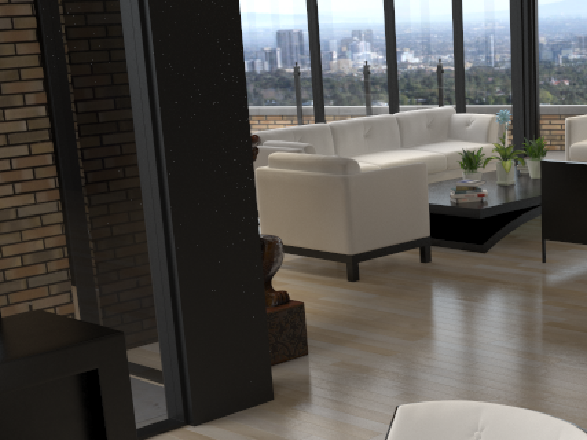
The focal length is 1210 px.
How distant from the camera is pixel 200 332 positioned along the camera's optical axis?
574 cm

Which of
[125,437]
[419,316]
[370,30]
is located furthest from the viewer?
[370,30]

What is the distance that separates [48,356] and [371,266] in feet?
15.9

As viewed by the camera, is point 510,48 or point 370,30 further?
point 510,48

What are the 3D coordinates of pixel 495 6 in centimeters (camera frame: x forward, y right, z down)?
(1306, 215, -226)

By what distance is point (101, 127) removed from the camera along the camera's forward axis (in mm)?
5453

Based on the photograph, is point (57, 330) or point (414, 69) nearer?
point (57, 330)

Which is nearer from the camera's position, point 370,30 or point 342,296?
point 342,296

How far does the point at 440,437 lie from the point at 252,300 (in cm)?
232

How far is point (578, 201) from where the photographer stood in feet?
27.8

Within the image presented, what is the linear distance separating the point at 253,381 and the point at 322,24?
241 inches

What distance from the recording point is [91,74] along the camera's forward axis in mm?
5406

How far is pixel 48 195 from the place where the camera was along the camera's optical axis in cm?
531

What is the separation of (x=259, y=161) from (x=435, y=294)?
2993mm

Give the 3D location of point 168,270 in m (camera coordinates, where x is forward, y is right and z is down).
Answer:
(5.66, -0.56, 0.23)

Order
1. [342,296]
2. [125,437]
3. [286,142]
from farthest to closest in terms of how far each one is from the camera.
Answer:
1. [286,142]
2. [342,296]
3. [125,437]

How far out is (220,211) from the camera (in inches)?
227

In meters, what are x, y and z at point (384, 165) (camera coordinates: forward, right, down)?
(10.83, 0.80, -0.48)

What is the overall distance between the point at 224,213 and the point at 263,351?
720mm

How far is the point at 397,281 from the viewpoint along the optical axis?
8.52 m

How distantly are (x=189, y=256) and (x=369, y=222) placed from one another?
3122mm

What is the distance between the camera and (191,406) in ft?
18.9

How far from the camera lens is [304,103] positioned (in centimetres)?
1144
